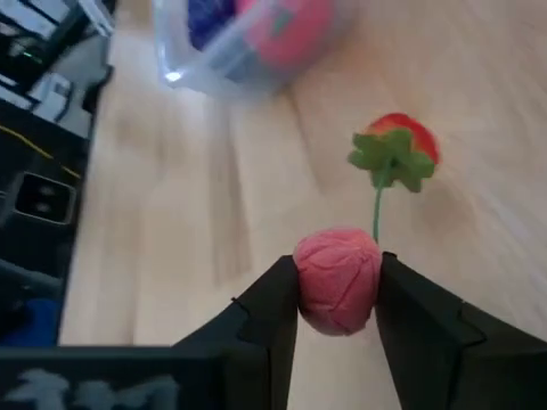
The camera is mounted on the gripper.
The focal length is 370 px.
Input: Could you work out the distance between the spot at pixel 2,147 and the thin green stem at 376,211?
A: 262.8cm
B: 971.2cm
C: 406.3cm
D: 628.2cm
Output: A: 262.8cm
Input: How far back from the lens is the thin green stem at 376,211?
A: 14.8cm
B: 2.6cm
C: 8.3cm
D: 4.6cm
Output: A: 14.8cm
Input: Distance from the spot at pixel 217,140 to the spot at pixel 318,107?
A: 8.0cm
B: 4.0cm
Output: A: 8.0cm
Input: How far away does the spot at pixel 449,262 sit from the point where this was shot?
A: 42.5cm
B: 12.3cm
C: 22.8cm
Output: B: 12.3cm
Input: Which is at a greater distance from the camera, the spot at pixel 3,59 or the spot at pixel 352,349?
A: the spot at pixel 352,349
B: the spot at pixel 3,59
Output: B: the spot at pixel 3,59
Input: distance the spot at pixel 449,262 and the spot at pixel 145,295
A: 4.5cm
B: 35.6cm
C: 17.9cm
D: 9.0cm
Output: C: 17.9cm
Input: How far apart are the spot at pixel 3,59 and the spot at pixel 352,349 in real space, point to point?
A: 131.5cm
B: 76.5cm
C: 44.5cm
Output: B: 76.5cm
Input: Now determine: the spot at pixel 2,147 or the spot at pixel 217,140, which is farther from the camera?
A: the spot at pixel 217,140
B: the spot at pixel 2,147
Output: B: the spot at pixel 2,147
